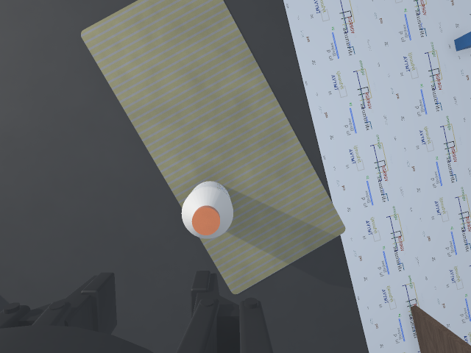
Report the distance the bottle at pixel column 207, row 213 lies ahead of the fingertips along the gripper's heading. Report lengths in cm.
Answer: 17.7 centimeters
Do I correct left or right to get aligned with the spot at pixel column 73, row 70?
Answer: left
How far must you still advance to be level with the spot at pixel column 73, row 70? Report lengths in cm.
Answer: 33.1 centimeters
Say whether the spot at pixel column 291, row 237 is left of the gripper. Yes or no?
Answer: no
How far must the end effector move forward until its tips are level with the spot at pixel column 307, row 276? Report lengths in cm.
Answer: 33.2 centimeters
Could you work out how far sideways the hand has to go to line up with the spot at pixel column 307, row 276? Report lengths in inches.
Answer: right 6.4 inches
